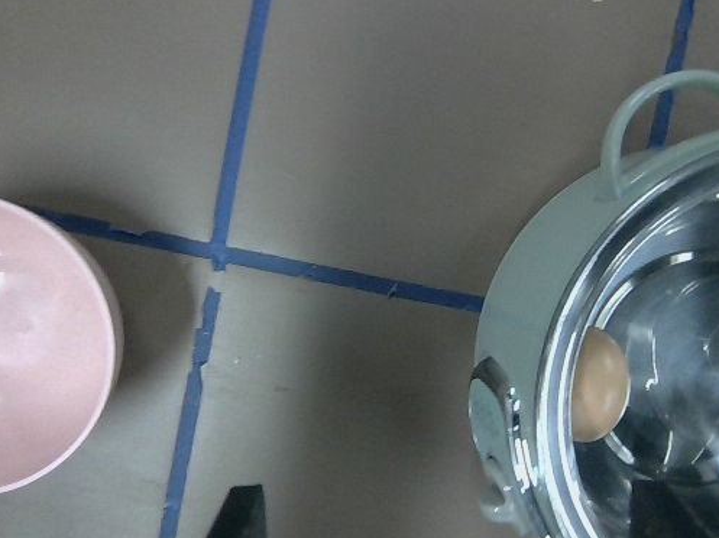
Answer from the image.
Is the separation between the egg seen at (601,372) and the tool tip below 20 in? Yes.
